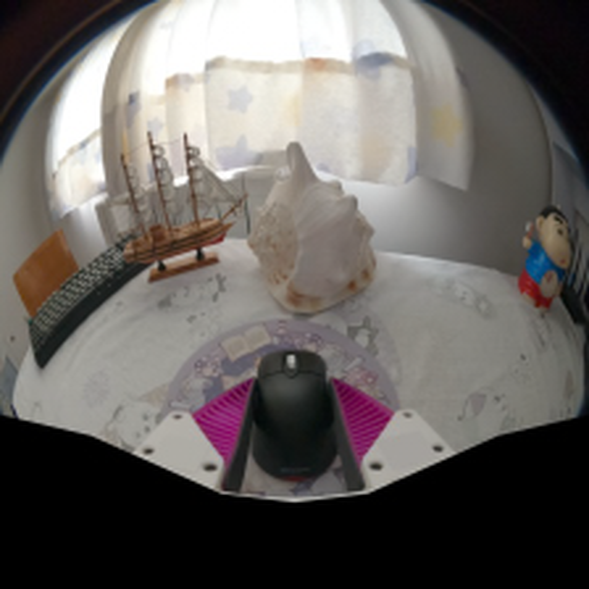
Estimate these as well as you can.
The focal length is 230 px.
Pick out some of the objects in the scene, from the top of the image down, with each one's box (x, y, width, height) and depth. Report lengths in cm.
wooden model sailing ship: [121, 134, 126, 147], 32.4 cm
white conch shell: [247, 142, 129, 171], 24.9 cm
round purple mouse pad: [158, 318, 242, 100], 22.9 cm

